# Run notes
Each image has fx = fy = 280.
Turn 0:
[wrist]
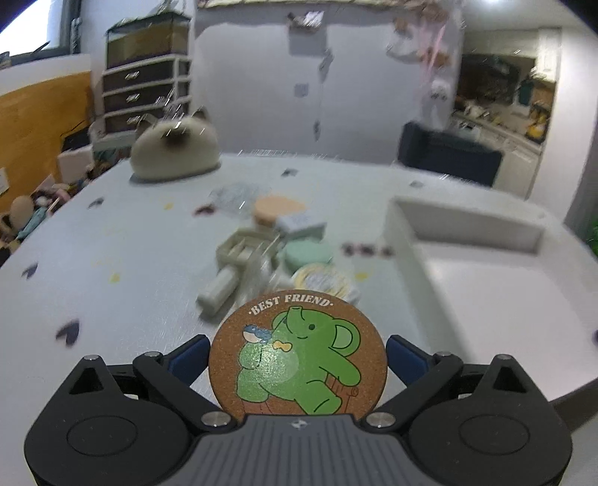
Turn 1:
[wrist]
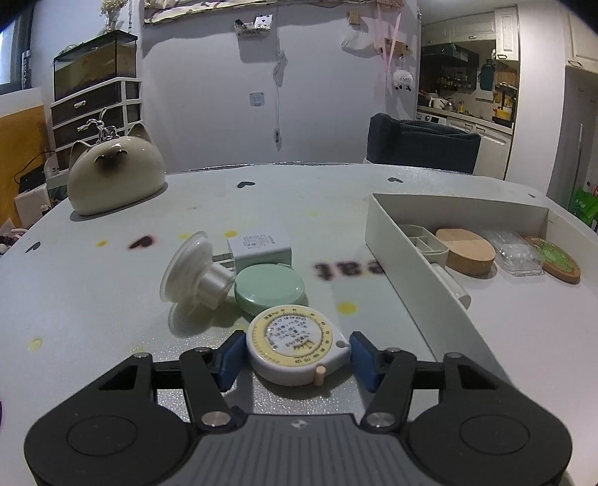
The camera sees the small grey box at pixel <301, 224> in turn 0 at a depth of 30.1 cm.
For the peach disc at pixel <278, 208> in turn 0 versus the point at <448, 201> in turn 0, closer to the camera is the peach disc at pixel <278, 208> in turn 0.
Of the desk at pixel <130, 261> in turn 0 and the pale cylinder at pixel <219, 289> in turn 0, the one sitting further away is the desk.
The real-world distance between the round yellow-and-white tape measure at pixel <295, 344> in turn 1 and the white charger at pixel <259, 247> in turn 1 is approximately 9.9 cm.
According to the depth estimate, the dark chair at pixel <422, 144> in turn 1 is 64.5 cm from the camera.
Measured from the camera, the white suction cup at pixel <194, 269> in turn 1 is 17.2 cm away.
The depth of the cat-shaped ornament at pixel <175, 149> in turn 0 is 41.0 cm.
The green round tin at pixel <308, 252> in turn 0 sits 27.7 cm from the camera.
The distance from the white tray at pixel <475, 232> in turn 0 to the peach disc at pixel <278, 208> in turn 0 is 27.8 cm.
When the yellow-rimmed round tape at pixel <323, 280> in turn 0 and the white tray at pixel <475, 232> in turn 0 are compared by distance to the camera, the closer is the yellow-rimmed round tape.
